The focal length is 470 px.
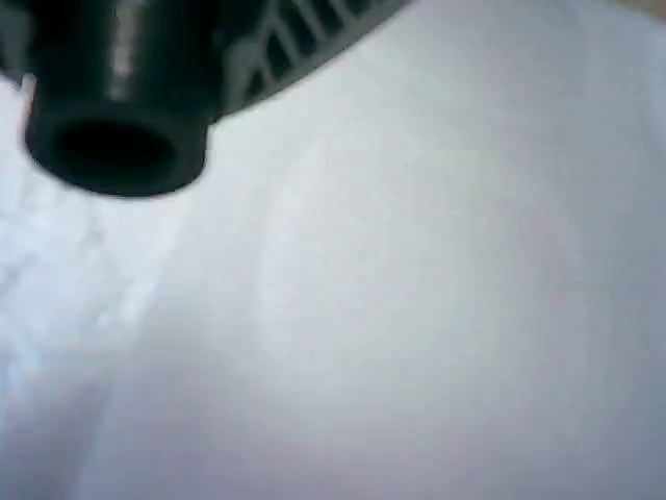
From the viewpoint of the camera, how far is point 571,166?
159 millimetres

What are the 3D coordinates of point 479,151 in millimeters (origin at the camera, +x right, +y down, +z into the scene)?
(51, -31, 159)

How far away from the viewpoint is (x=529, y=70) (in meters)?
0.14

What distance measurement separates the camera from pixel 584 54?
14.0cm

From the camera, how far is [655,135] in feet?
0.49

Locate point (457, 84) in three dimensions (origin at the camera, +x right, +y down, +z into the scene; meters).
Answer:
(0.041, -0.049, 0.148)

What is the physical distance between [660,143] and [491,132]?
0.175 ft

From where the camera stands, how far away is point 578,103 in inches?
5.81

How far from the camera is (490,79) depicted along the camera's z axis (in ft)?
0.48

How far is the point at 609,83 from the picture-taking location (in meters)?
0.14

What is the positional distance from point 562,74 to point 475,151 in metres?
0.03

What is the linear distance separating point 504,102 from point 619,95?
0.03 metres

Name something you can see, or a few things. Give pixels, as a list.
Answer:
- black sleeve (116, 116)

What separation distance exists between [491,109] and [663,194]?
68 millimetres

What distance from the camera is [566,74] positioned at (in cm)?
14.3
